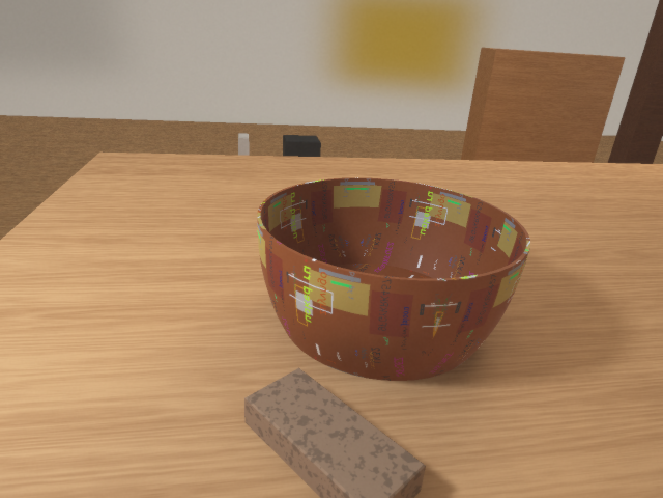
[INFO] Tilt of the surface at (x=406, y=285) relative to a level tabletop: 90°
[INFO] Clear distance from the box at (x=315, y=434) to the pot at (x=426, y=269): 2 centimeters
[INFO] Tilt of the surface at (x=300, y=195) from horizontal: 88°
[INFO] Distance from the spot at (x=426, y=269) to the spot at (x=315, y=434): 21 centimeters
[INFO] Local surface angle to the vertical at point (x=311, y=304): 7°
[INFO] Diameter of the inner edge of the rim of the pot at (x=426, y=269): 17 centimeters
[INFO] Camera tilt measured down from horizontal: 25°
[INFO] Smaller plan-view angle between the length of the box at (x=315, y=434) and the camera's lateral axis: 46°
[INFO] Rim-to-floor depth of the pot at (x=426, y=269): 7 centimeters
